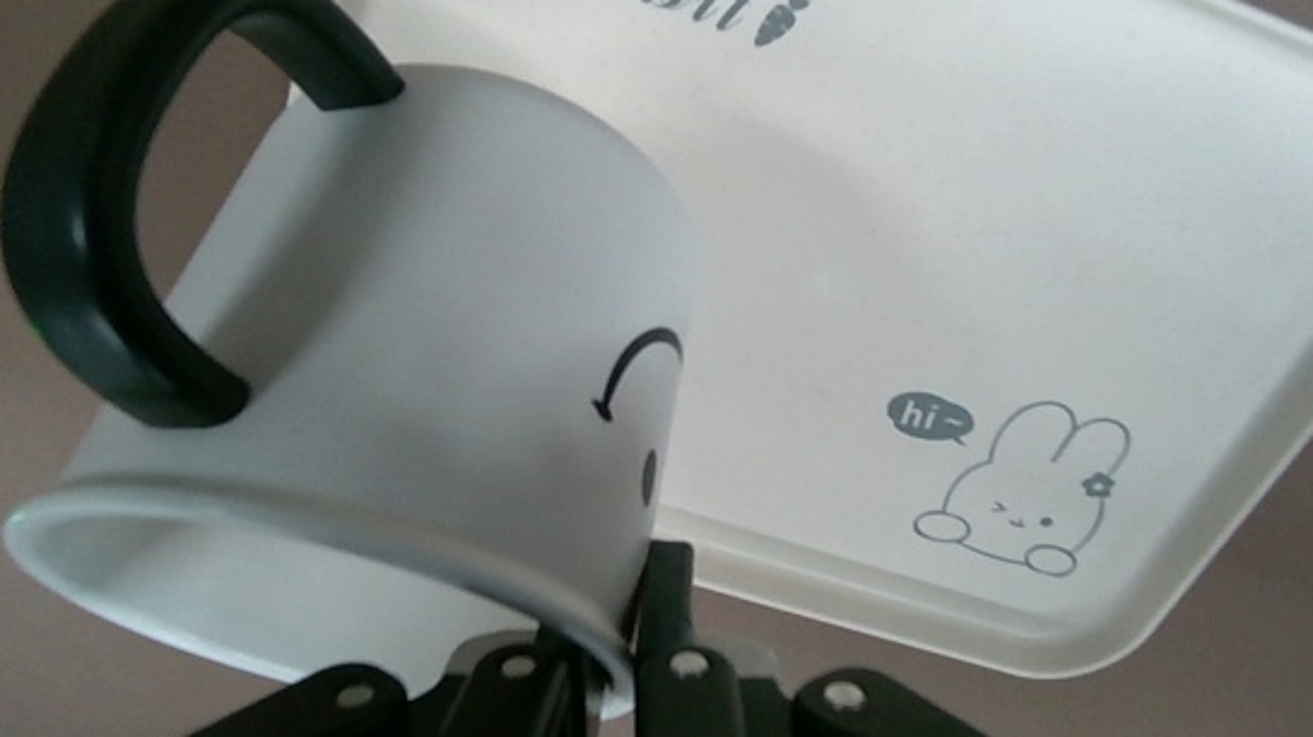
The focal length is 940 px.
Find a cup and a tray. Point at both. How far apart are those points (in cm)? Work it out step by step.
Cup: pixel (379, 439), depth ≈ 12.0 cm
Tray: pixel (1066, 230), depth ≈ 25.9 cm
Difference in the image plane ≈ 15.0 cm
Depth difference = 25.9 − 12.0 = 13.9 cm
Total distance = √(difference in the image plane² + depth difference²) = √(15.0² + 13.9²) = 20.5 cm
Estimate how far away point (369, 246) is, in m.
0.136
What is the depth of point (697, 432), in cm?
29.1
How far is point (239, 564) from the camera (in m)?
0.179
